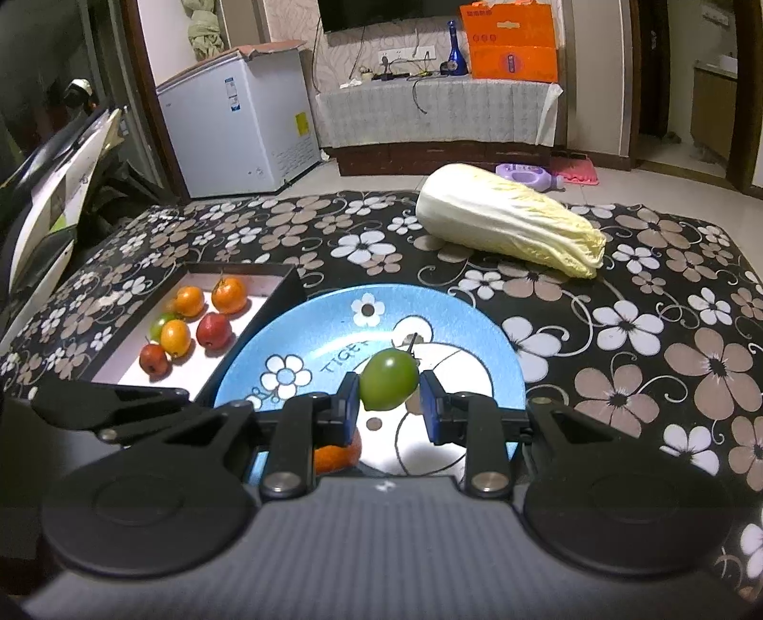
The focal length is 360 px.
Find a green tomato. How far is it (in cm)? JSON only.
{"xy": [390, 373], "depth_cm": 13.9}
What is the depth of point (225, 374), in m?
0.237
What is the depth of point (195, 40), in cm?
174.9
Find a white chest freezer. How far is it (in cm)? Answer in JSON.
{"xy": [237, 112], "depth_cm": 162.7}
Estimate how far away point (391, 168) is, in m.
1.828
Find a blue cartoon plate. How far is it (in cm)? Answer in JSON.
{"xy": [324, 338], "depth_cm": 28.7}
